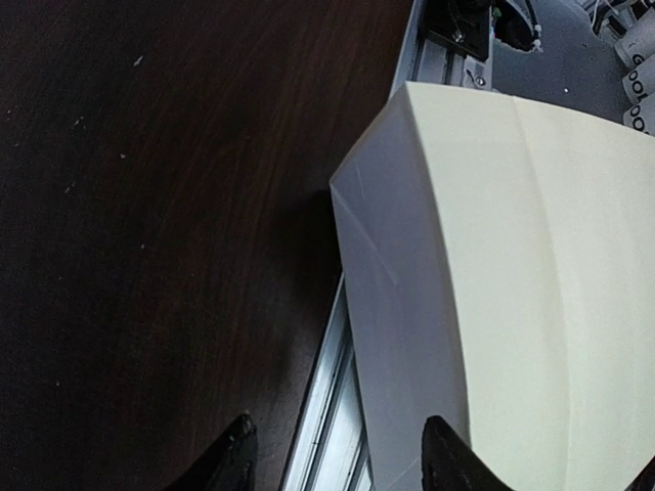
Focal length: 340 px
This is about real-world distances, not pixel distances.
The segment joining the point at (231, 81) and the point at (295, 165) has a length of 7.7 centimeters.
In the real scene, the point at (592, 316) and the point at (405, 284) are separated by 8.0 centimeters, point to point.
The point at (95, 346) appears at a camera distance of 16.7 centimeters.
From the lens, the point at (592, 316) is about 11.2 centimeters away.
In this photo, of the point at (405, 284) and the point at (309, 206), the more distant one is the point at (309, 206).
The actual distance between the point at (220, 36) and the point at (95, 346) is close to 22.8 centimeters.
